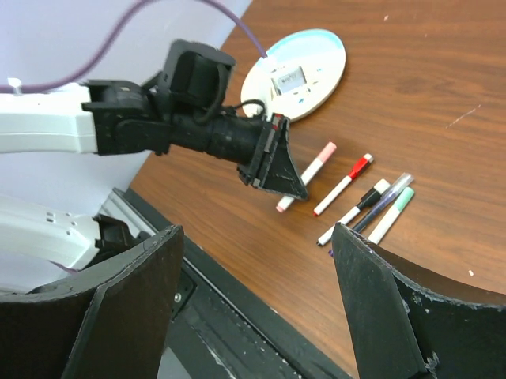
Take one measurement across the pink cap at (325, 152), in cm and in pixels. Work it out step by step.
Actual span ≈ 3.1 cm
Edge pixels: (320, 160), (333, 144)
Span in the image = √((333 − 320)² + (160 − 144)²) = 21 px
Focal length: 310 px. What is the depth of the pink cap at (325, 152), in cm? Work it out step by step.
Depth = focal length × actual span / span in the image = 310 × 3.1 / 21 = 45.8 cm
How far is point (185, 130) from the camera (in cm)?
35.9
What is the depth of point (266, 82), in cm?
59.9
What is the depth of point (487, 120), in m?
0.37
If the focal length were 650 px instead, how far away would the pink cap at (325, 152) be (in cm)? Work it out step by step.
Depth = focal length × actual span / span in the image = 650 × 3.1 / 21 = 96.0 cm
